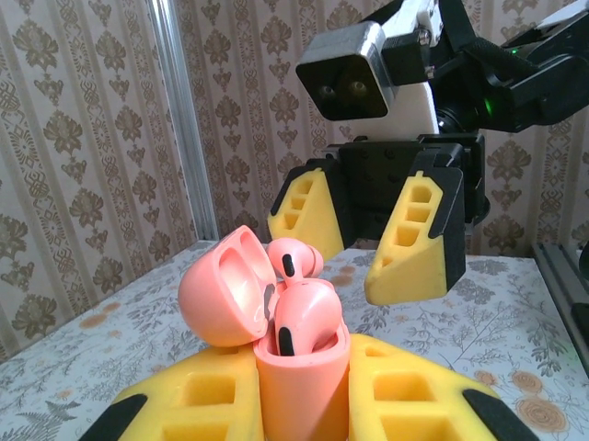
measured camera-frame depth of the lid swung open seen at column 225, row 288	6.9 centimeters
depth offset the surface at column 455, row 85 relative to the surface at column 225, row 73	-52.3 centimeters
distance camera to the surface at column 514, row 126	24.2 centimeters
